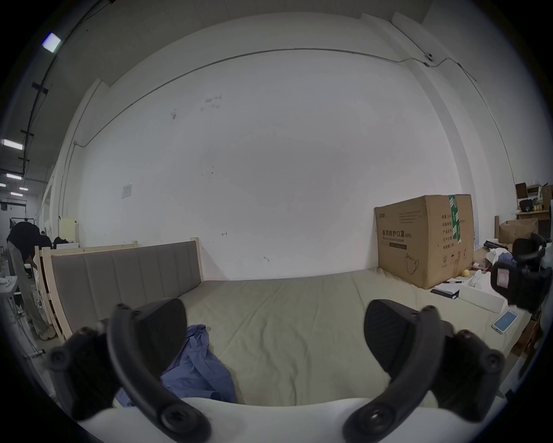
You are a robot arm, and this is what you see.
Operator: So how far away from us is the surface at (248, 268) in this picture? Reply in plain English.
Robot: Roughly 1.29 m from the viewpoint.
Operator: How far back from the lens is the surface at (294, 152)? Reply in plain English.
Robot: Around 1.29 m.
Operator: the surface at (196, 294) or the surface at (380, 232) nearer to camera
Reply in plain English.
Robot: The surface at (196, 294) is nearer.
Operator: Range to the surface at (415, 239)? Reply in plain English.
Robot: That's 0.70 m.
Operator: Give the depth of the surface at (392, 249) relative to the camera. Reply in plain English.
Robot: Around 0.96 m.
